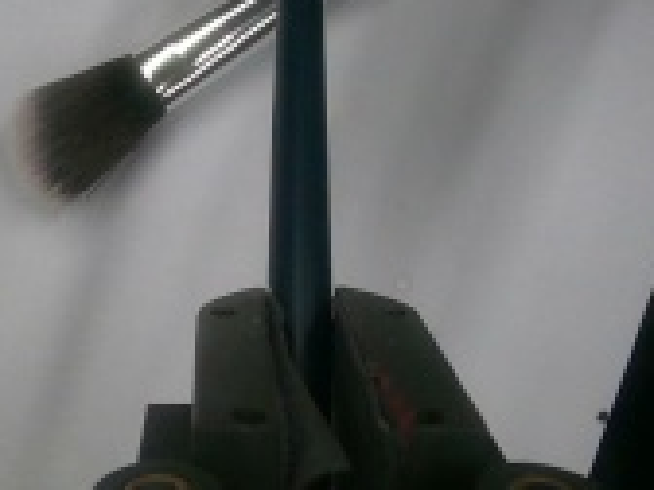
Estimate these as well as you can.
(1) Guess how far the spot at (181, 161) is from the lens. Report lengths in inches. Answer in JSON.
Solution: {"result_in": 7.8}
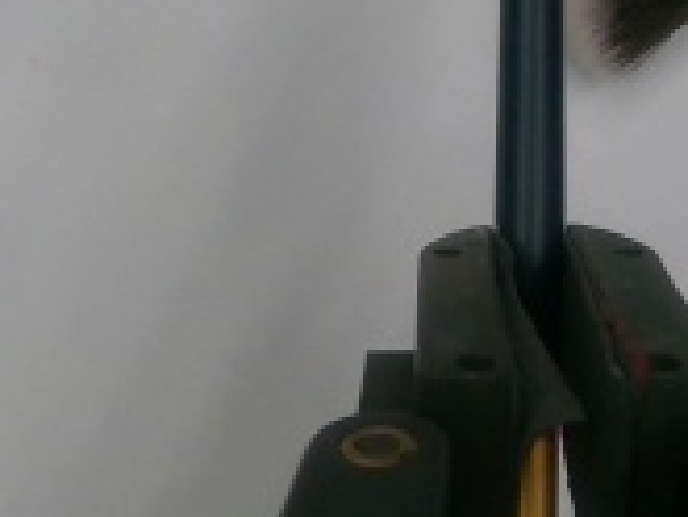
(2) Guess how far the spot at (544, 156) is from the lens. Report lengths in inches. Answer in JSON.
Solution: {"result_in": 3.6}
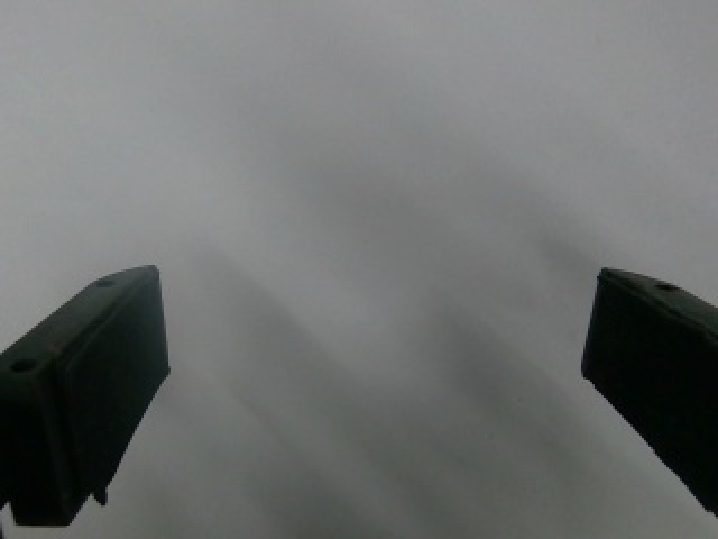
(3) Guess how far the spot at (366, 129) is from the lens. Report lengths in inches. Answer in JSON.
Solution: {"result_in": 5.1}
